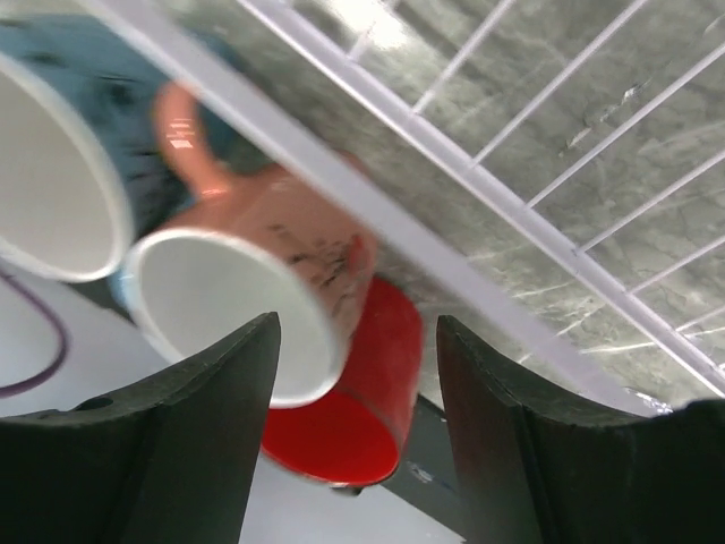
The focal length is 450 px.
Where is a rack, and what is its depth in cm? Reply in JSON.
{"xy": [147, 28], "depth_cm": 9.5}
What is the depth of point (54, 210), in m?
0.168
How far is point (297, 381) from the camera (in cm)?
16.8
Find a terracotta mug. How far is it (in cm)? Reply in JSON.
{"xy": [257, 246], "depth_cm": 13.0}
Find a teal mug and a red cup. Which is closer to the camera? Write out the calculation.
Teal mug: pixel (99, 135), depth ≈ 12.5 cm
Red cup: pixel (343, 439), depth ≈ 25.5 cm
Depths: 12.5 < 25.5
Closer: teal mug
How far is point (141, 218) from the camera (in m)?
0.141
